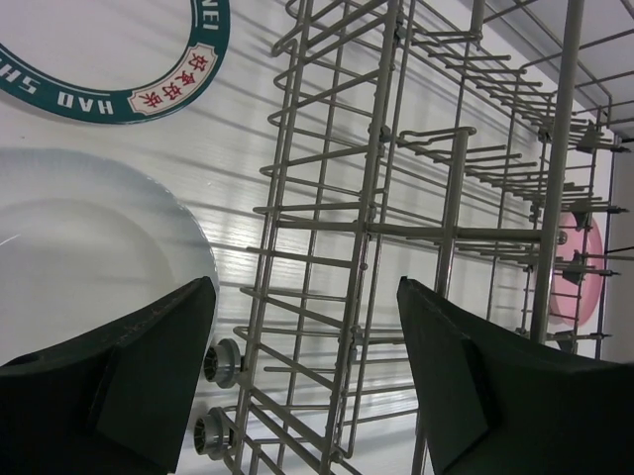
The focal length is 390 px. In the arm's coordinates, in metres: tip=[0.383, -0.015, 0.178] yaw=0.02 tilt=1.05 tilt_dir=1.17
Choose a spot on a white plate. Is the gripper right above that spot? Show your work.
White plate: pixel (89, 237)
Going straight down, the gripper lands at: (179, 271)
Error right in the picture ≈ -0.058 m
Error up in the picture ≈ 0.024 m
Picture right, in the arm's axes = (cos(yaw), sin(yaw)) = (cos(0.02), sin(0.02)) = (1.000, 0.020)
Picture up, in the arm's axes = (-sin(yaw), cos(yaw)) = (-0.020, 1.000)
Move = error right · picture right + error up · picture up = -0.058 · (1.000, 0.020) + 0.024 · (-0.020, 1.000) = (-0.058, 0.023) m
New position = tip + move = (0.383, -0.015) + (-0.058, 0.023) = (0.325, 0.008) m
Length of the move = √((-0.058)² + 0.023²) = 0.062 m
Lined up (within 0.02 m)? 0.062 ≥ 0.02, so no
